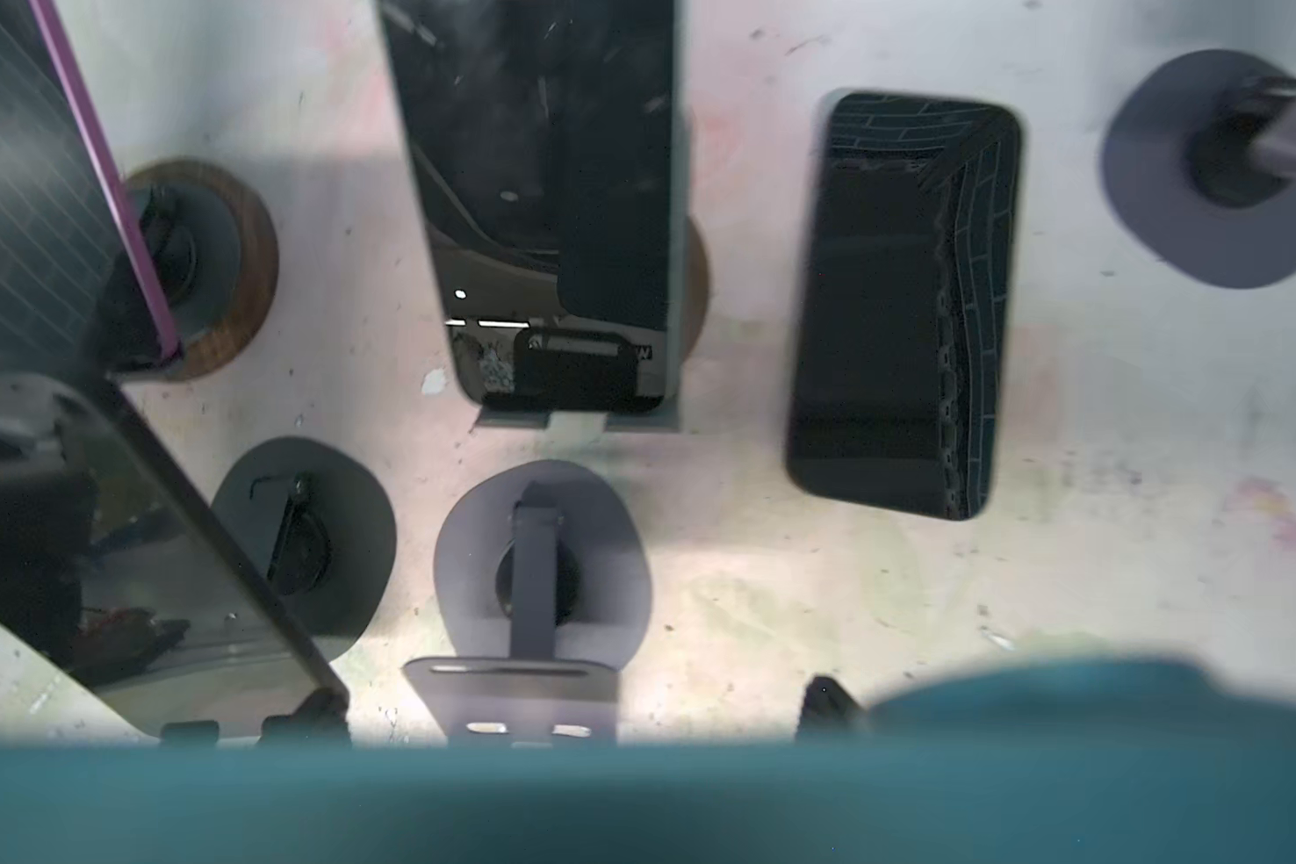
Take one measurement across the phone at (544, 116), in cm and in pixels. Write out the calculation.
Real span ≈ 6.7 cm
Opposite edges: (403, 120), (675, 114)
Span in pixels = sqrt((675 - 403)^2 + (120 - 114)^2) = 272 px
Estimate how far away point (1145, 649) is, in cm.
20.8
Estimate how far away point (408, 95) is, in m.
0.145
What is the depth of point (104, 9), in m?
0.285
